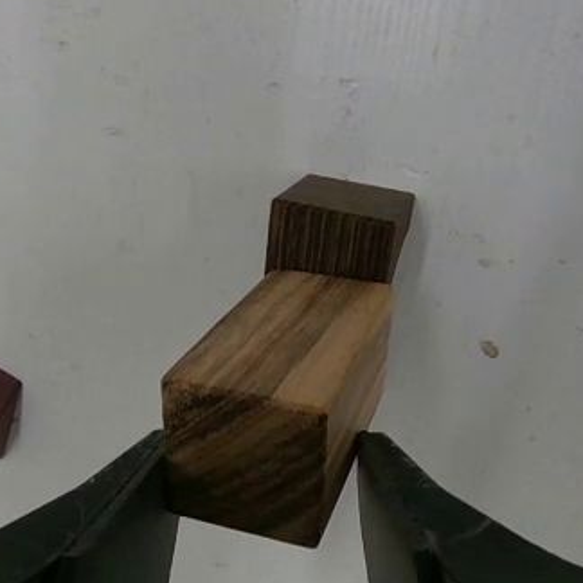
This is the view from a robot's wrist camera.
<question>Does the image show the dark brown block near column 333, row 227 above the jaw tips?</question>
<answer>Yes.</answer>
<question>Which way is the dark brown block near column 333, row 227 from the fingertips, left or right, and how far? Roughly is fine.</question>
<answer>I'd say 15 mm right.</answer>
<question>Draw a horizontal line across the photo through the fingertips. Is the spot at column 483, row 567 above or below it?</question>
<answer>The spot at column 483, row 567 appears below the fingertips in the photo.</answer>
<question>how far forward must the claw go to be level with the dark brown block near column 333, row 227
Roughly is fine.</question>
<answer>About 44 mm along the axis.</answer>
